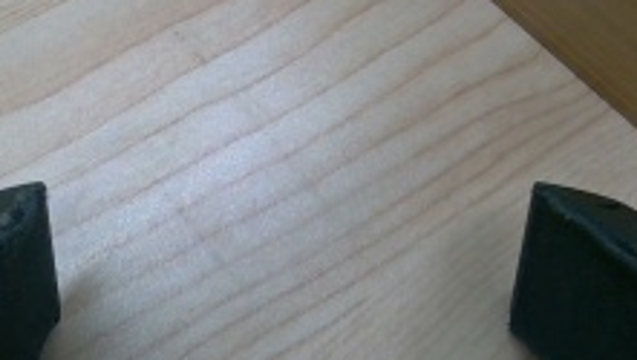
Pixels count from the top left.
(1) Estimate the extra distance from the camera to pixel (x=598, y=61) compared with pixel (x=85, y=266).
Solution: 3 cm
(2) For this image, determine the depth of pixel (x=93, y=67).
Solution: 12 cm
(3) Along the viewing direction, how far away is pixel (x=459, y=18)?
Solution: 14 cm
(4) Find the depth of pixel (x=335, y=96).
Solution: 12 cm
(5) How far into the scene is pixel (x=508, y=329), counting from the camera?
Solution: 10 cm
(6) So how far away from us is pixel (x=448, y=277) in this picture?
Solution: 11 cm
